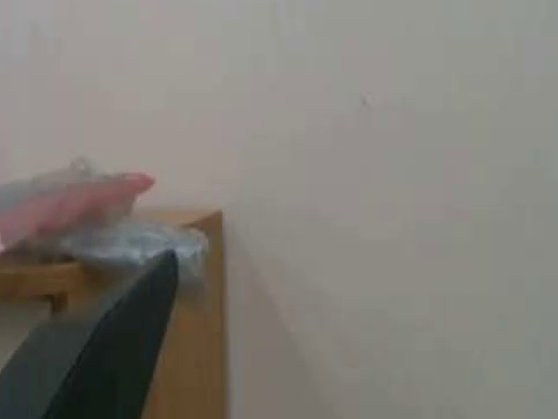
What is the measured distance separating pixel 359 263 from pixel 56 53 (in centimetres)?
44.0

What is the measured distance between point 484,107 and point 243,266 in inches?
13.05

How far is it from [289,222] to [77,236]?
31.7 centimetres

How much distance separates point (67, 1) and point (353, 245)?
436 millimetres

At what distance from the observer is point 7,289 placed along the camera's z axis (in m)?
0.394

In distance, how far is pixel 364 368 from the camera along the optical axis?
0.693 metres

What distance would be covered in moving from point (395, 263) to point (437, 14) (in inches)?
9.04

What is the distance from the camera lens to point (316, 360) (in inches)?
27.86

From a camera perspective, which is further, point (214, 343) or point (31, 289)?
point (214, 343)

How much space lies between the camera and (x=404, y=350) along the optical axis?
679mm

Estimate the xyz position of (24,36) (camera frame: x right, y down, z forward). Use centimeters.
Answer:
(-32.6, -16.9, 77.9)

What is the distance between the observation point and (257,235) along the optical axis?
71.7 cm

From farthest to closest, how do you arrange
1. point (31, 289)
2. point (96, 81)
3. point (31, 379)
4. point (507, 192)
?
point (96, 81)
point (507, 192)
point (31, 289)
point (31, 379)

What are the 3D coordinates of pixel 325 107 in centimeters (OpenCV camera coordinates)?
(5.8, -9.3, 68.5)

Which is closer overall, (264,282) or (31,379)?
(31,379)

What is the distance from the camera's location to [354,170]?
681mm

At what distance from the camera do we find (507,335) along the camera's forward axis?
2.118 feet

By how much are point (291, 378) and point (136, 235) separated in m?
0.338

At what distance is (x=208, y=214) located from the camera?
0.694 metres

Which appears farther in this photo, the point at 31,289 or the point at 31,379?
the point at 31,289

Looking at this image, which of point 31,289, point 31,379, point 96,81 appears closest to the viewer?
point 31,379

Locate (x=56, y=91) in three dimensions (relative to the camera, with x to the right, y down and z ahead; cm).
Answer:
(-28.3, -11.5, 77.3)

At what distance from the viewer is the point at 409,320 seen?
675 mm
